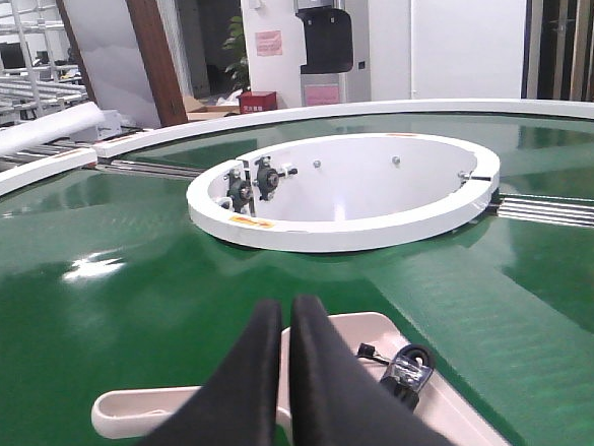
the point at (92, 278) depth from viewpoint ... 71.6 cm
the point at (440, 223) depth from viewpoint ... 73.8 cm
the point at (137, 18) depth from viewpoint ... 186.1 cm
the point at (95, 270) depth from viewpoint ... 74.2 cm
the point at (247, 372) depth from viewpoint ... 8.4 cm
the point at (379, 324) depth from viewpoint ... 52.2 cm
